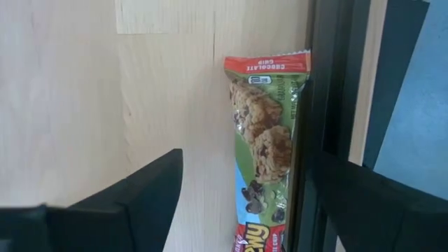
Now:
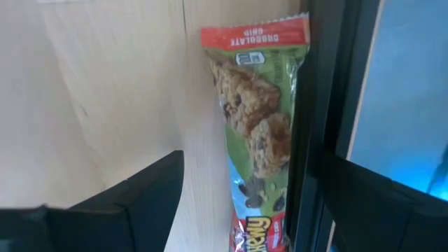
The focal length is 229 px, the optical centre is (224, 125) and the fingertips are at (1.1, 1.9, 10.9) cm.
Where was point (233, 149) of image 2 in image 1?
[239, 154]
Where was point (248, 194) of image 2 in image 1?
[249, 198]
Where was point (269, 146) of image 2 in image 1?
[270, 154]
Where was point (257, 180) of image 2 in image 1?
[258, 185]
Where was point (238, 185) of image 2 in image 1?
[241, 189]
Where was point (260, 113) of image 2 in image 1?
[263, 123]
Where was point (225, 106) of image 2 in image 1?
[236, 115]
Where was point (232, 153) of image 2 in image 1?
[238, 158]
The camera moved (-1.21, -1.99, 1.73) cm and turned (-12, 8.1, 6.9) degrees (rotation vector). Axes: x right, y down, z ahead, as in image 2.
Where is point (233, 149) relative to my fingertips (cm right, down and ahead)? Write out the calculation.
Match in image 1: (239, 154)
Lens distortion: small
With the camera's turn undone = (239, 154) rotated by (12, -8.1, -6.9) degrees = (207, 106)
Disparity in y = 106 − 149 = -43 px
Pixels from centre = 106 − 125 = -19 px
Depth = (focal length × move down − pixels from centre × move ahead) / disparity = (229 × (-1.99) − (-19) × 1.73) / (-43) = (-455.71 − (-32.87)) / (-43) = -422.84 / (-43) = 9.8 cm
Right of the camera = (x − centre x) × depth / focal length = (233 − 224) × 9.8 / 229 = 0.4 cm
Down from the camera = (y − centre y) × depth / focal length = (149 − 125) × 9.8 / 229 = 1.0 cm
From the fingertips = (right, down, depth) − fingertips = (0.4, 1.0, 9.8) − (1.1, 1.9, 10.9) = (-0.7, -0.9, -1.1) cm
Would the fingertips close on that exact spot? maybe
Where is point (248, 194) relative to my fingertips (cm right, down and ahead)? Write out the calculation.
Match in image 1: (249, 198)
Lens distortion: small
With the camera's turn undone = (249, 198) rotated by (12, -8.1, -6.9) degrees = (221, 146)
Disparity in y = 146 − 194 = -48 px
Pixels from centre = 146 − 125 = 21 px
Depth = (focal length × move down − pixels from centre × move ahead) / disparity = (229 × (-1.99) − 21 × 1.73) / (-48) = (-455.71 − 36.33) / (-48) = -492.04 / (-48) = 10.3 cm
Right of the camera = (x − centre x) × depth / focal length = (248 − 224) × 10.3 / 229 = 1.1 cm
Down from the camera = (y − centre y) × depth / focal length = (194 − 125) × 10.3 / 229 = 3.1 cm
From the fingertips = (right, down, depth) − fingertips = (1.1, 3.1, 10.3) − (1.1, 1.9, 10.9) = (0.0, 1.2, -0.6) cm
Would the fingertips close on that exact spot? yes
